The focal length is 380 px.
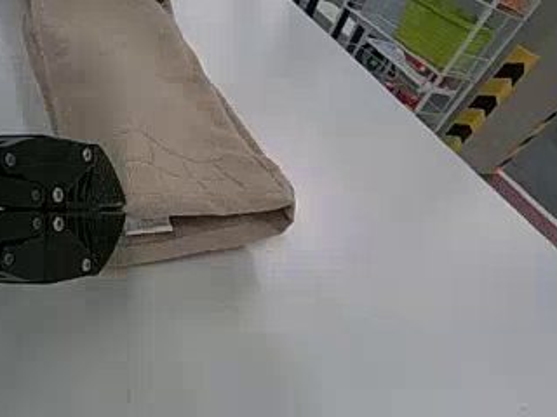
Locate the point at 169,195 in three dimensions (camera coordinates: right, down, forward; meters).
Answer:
(-0.074, -0.009, 0.250)

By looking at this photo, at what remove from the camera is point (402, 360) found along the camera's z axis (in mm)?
263

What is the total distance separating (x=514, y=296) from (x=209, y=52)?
44.5 cm

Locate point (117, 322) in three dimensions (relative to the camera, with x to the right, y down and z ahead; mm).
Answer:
(-89, 63, 202)

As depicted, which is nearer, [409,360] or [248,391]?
[248,391]

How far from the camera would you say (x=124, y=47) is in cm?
36.8

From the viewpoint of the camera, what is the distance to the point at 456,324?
310mm

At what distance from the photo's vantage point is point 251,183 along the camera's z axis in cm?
28.7

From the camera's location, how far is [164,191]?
0.825ft

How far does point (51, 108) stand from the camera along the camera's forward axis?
0.284m

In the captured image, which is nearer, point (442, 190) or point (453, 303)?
point (453, 303)

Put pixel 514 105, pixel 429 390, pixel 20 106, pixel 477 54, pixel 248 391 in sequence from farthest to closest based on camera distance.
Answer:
pixel 514 105
pixel 477 54
pixel 20 106
pixel 429 390
pixel 248 391

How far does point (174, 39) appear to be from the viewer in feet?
1.355

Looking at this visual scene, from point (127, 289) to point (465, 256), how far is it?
319 millimetres

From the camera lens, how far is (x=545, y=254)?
0.453m

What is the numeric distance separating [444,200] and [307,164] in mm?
176

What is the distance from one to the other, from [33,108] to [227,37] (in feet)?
1.114
